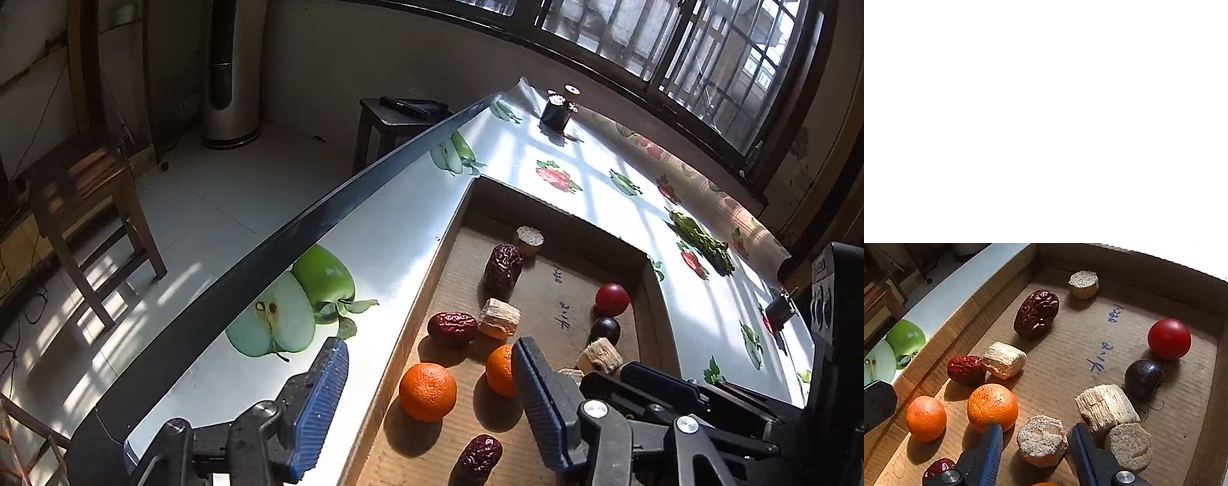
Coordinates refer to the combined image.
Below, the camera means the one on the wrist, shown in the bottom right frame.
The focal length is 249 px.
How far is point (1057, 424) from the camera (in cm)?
13.4
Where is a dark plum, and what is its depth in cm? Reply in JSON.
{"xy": [1143, 377], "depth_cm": 14.1}
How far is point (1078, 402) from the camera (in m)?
0.14
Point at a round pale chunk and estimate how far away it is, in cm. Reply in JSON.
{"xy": [1042, 444], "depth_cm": 12.7}
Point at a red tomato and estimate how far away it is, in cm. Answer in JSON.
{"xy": [1168, 338], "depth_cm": 14.7}
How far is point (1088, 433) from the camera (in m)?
0.10
